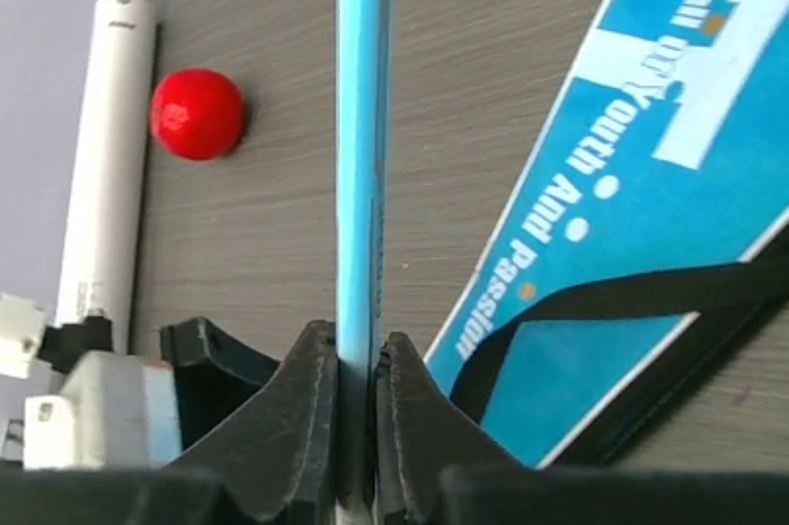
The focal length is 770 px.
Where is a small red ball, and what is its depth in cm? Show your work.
Position in the image: (198, 102)
Endpoints: (151, 114), (243, 114)
Size in the image = 243 - 151 = 92 px
Real size ≈ 7.5 cm
Depth = focal length × real size / size in the image = 770 × 7.5 / 92 = 62.8 cm
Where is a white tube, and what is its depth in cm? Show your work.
Position in the image: (106, 186)
Endpoints: (75, 168), (141, 174)
Size in the image = √((141 - 75)² + (174 - 168)²) = 66 px
Real size ≈ 6.2 cm
Depth = focal length × real size / size in the image = 770 × 6.2 / 66 = 72.3 cm
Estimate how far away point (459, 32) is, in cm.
49.6
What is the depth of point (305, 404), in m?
0.102
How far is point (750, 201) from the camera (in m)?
0.308
